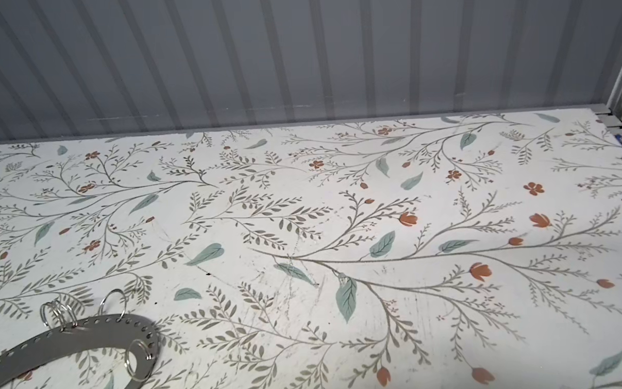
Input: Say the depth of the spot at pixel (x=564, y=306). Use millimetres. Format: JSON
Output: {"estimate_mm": 202}
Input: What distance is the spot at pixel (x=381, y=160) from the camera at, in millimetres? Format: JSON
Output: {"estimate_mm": 366}
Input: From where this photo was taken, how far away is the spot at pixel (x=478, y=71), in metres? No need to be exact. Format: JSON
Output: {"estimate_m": 0.42}
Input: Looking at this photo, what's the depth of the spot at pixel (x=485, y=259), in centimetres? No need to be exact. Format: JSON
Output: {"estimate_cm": 24}
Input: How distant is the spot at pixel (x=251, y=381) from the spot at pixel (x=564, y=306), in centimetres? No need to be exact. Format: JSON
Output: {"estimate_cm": 21}
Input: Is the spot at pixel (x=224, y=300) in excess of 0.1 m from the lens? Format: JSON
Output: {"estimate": true}
